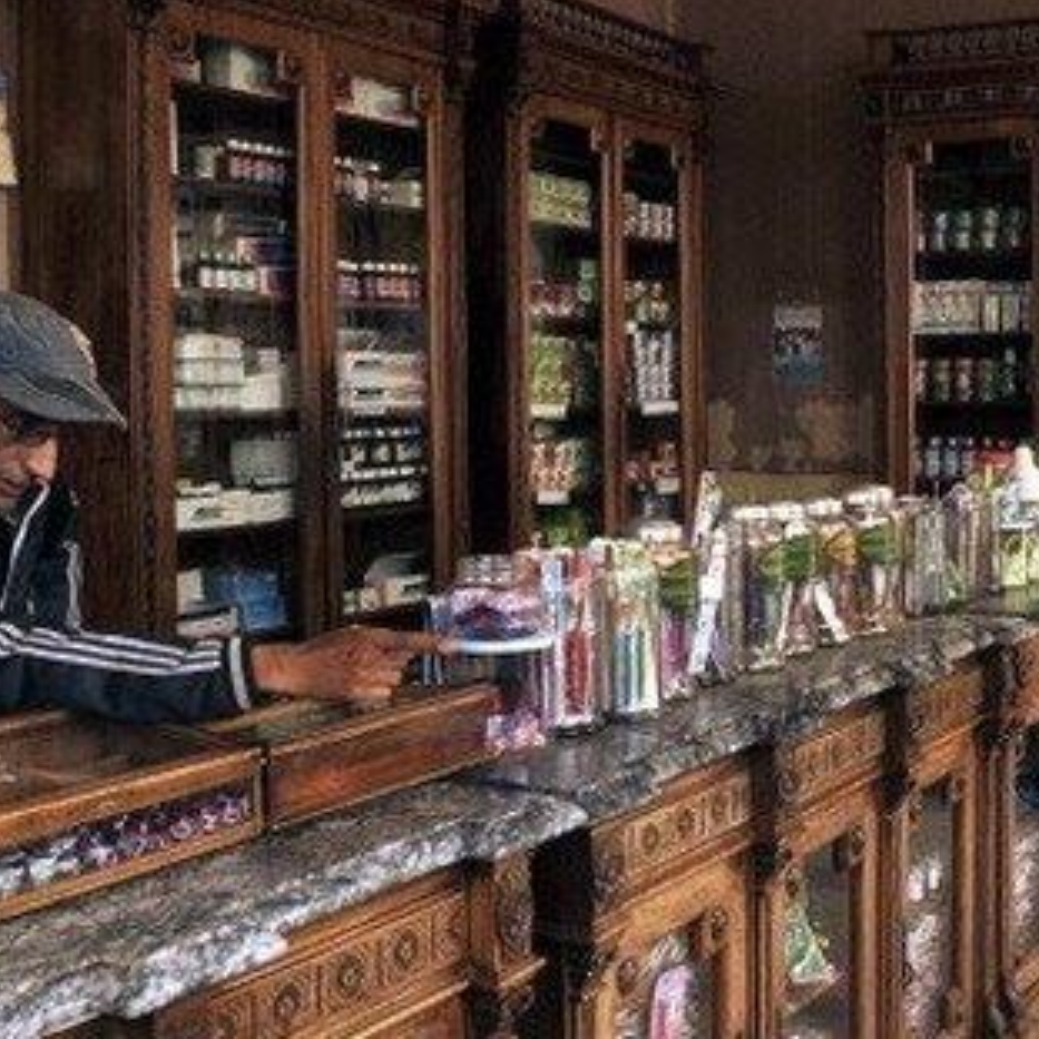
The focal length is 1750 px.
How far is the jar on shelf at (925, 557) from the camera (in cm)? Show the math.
Edge pixels: (929, 498), (929, 612)
Physical span: about 24.3 cm
Span in the image = 612 - 498 = 114 px
Distance from the camera = focal length * physical span / span in the image = 1750 * 24.3 / 114 = 373.0 cm
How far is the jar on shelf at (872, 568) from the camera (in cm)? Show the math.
Edge pixels: (870, 485), (882, 630)
Physical span: about 28.8 cm
Span in the image = sqrt((882 - 870)^2 + (630 - 485)^2) = 145 px
Distance from the camera = focal length * physical span / span in the image = 1750 * 28.8 / 145 = 347.6 cm
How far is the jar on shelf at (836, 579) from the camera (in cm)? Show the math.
Edge pixels: (831, 497), (833, 643)
Physical span: about 27.7 cm
Span in the image = sqrt((833 - 831)^2 + (643 - 497)^2) = 146 px
Distance from the camera = focal length * physical span / span in the image = 1750 * 27.7 / 146 = 332.0 cm
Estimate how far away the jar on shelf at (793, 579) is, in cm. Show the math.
Edge pixels: (795, 503), (795, 654)
Physical span: about 27.3 cm
Span in the image = 654 - 503 = 151 px
Distance from the camera = focal length * physical span / span in the image = 1750 * 27.3 / 151 = 316.4 cm
